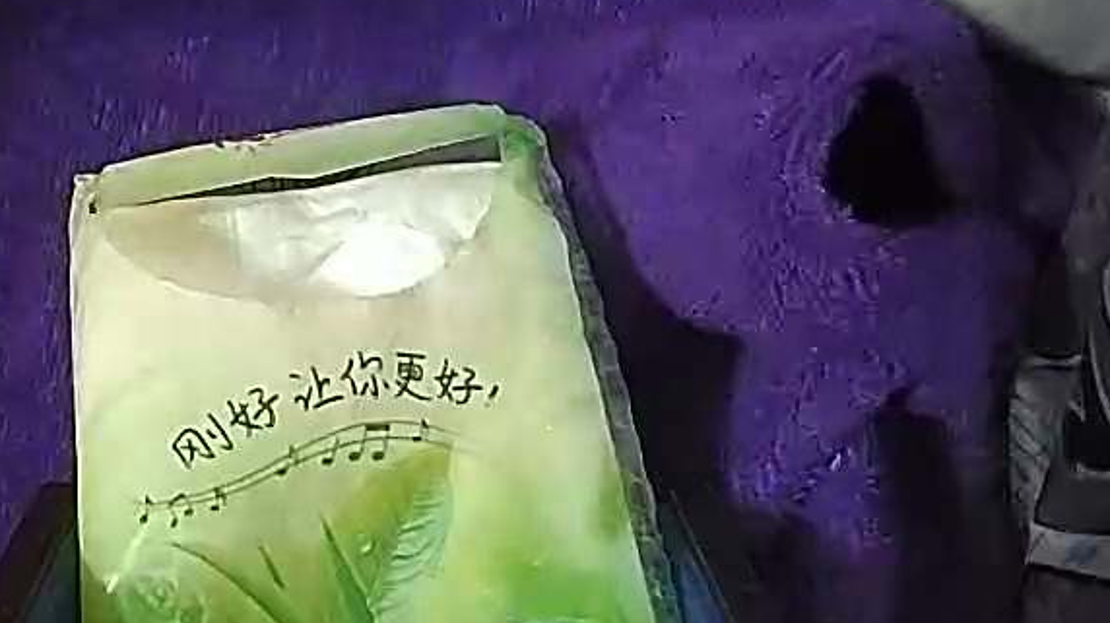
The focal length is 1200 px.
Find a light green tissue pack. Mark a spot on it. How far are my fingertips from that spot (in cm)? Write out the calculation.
Where the fingertips would meet: pixel (388, 537), depth ≈ 12.9 cm
Light green tissue pack: pixel (377, 608), depth ≈ 9.8 cm
Forward = object depth - fingertip depth = 9.8 - 12.9 = -3.1 cm
Right of the fingertips ≈ -0.1 cm
Down from the fingertips ≈ -0.2 cm
Distance = sqrt(forward^2 + right^2 + down^2) = sqrt((-3.1)^2 + (-0.1)^2 + (-0.2)^2) = 3.1 cm
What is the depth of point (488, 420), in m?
0.11
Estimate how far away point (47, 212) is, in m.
0.17
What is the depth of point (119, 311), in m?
0.12
